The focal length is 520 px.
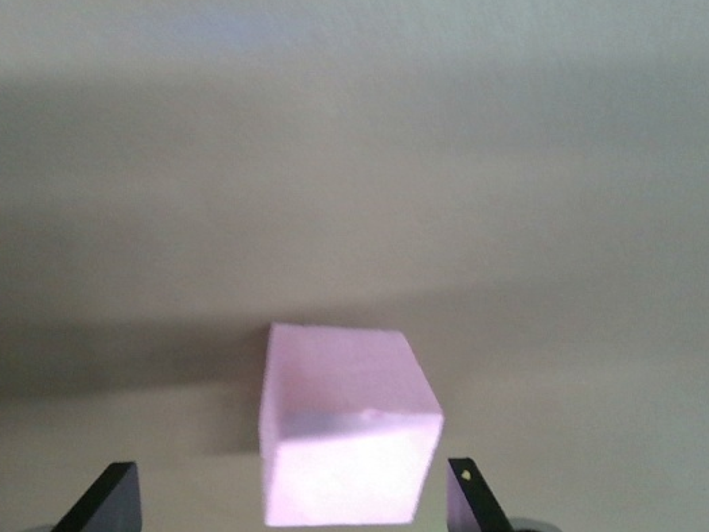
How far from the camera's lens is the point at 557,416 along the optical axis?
29.2 cm

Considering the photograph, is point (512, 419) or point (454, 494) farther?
point (512, 419)

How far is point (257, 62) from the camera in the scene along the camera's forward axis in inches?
7.33

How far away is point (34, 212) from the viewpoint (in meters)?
0.191

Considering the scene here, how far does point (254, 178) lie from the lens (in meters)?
0.203

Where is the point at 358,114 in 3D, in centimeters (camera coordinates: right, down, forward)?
(0.1, -5.8, 20.1)

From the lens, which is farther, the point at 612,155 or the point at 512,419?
the point at 512,419

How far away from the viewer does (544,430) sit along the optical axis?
0.295m

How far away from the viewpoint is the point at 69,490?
0.248m

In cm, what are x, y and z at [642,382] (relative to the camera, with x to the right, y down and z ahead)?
(15.9, 6.5, 29.4)

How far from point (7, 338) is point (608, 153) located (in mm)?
267

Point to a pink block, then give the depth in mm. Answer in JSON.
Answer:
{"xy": [346, 443], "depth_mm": 191}

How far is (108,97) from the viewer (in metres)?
0.180

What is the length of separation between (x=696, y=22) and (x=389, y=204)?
0.140m

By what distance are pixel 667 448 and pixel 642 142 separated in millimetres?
200

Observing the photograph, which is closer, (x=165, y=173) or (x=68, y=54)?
(x=68, y=54)

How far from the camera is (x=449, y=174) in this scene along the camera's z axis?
0.719 ft

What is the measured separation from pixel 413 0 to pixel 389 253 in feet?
0.322
